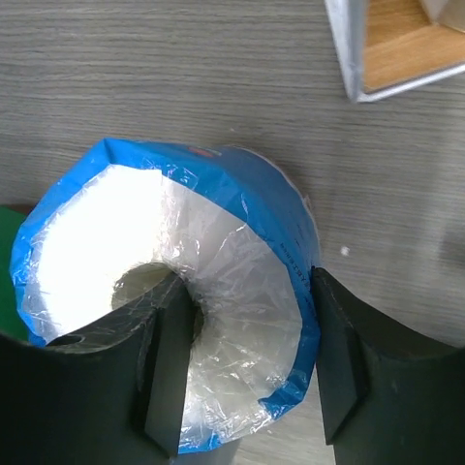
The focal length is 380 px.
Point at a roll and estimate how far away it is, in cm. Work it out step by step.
Position in the image: (124, 223)
Endpoints: (61, 179), (310, 380)
Size in the image = sqrt((310 - 61)^2 + (380 - 179)^2) = 320 px
Physical size ≈ 10.2 cm
Depth = focal length * physical size / size in the image = 380 * 10.2 / 320 = 12.1 cm
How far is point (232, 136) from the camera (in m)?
0.221
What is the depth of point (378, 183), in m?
0.206
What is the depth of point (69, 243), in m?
0.125
